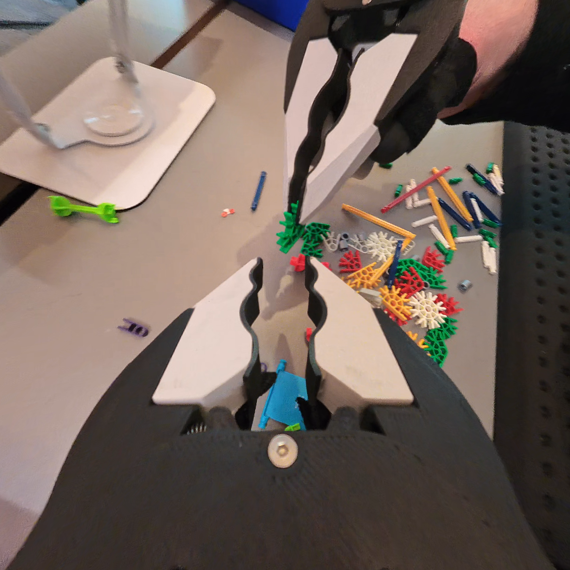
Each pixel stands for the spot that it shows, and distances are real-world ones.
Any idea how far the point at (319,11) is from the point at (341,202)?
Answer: Just about 167mm.
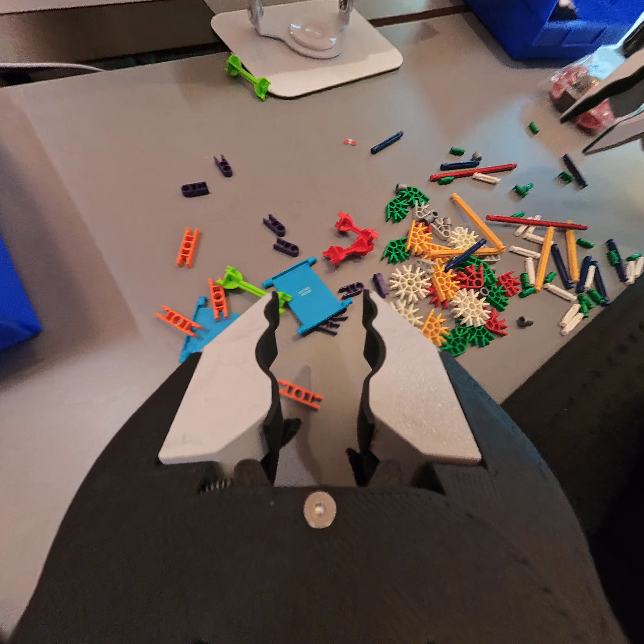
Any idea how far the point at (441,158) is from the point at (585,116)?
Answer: Just about 267mm.
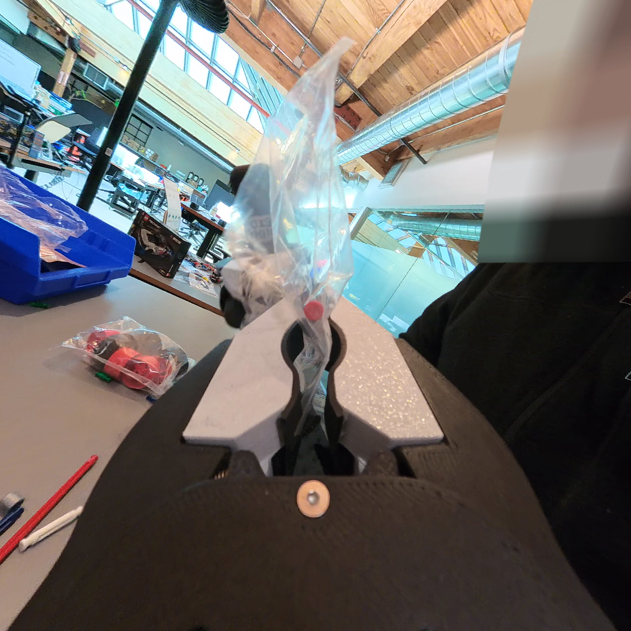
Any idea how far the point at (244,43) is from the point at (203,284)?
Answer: Just about 3306mm.
